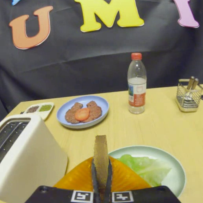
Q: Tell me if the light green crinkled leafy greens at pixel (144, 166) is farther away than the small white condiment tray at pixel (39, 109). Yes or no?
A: no
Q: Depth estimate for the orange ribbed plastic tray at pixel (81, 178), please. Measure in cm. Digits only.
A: 8.9
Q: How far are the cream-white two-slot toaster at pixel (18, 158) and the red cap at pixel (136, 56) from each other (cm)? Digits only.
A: 40.6
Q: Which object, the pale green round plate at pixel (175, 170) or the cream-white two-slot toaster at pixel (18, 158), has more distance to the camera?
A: pale green round plate
